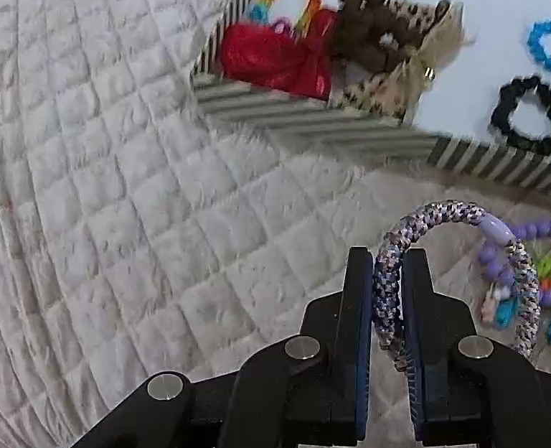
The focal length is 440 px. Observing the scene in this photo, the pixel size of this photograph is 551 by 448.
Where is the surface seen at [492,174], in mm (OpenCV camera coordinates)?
(128, -28, 240)

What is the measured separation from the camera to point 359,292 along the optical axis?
0.098m

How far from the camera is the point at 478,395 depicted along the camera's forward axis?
6.8 centimetres

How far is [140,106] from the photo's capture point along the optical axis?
0.281 metres

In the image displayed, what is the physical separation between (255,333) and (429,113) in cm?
17.3

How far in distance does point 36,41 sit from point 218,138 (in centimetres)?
20.3

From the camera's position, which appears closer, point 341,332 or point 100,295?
point 341,332

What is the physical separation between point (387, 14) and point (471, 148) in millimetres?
101

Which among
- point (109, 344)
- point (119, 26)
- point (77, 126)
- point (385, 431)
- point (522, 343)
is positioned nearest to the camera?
point (522, 343)

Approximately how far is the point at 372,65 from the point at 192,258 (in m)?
0.158

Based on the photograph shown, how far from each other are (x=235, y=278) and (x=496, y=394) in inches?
6.98

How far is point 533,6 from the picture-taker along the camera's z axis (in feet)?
1.013

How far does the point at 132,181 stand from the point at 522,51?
0.983 ft

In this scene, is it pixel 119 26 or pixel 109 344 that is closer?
pixel 109 344

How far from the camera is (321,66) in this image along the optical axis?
257 millimetres

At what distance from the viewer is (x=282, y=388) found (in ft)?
0.237

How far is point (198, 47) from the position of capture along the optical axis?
11.96 inches

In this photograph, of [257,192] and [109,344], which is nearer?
[109,344]

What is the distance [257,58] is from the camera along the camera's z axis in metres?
0.256

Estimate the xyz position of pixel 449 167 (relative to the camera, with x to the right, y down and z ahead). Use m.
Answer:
(0.103, -0.033, 0.247)

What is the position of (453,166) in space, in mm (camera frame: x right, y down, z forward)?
(104, -33, 244)

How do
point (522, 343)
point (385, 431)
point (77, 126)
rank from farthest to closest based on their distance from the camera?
point (77, 126) > point (385, 431) > point (522, 343)

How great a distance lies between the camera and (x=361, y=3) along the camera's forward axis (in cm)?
22.3
